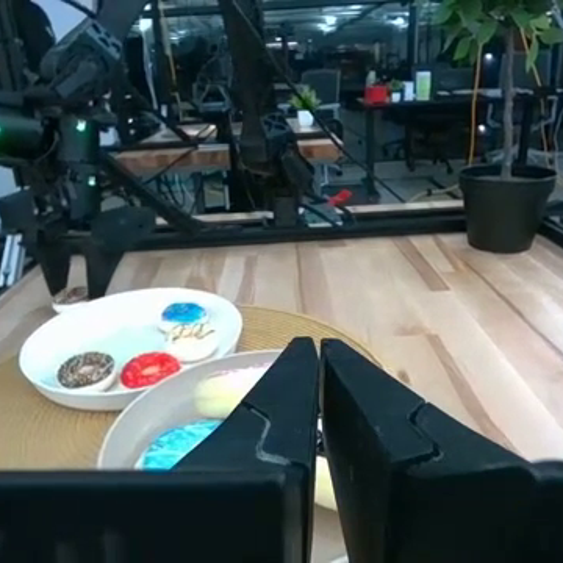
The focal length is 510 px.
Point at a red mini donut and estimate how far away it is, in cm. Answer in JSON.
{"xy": [152, 366], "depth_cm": 40.8}
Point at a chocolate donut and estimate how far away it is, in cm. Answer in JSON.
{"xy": [86, 368], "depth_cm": 41.8}
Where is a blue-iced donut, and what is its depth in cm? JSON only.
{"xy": [183, 313], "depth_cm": 50.1}
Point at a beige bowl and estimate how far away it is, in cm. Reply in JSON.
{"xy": [163, 408], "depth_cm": 35.2}
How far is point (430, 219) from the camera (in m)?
0.771
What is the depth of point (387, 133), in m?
3.848
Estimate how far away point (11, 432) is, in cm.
36.6
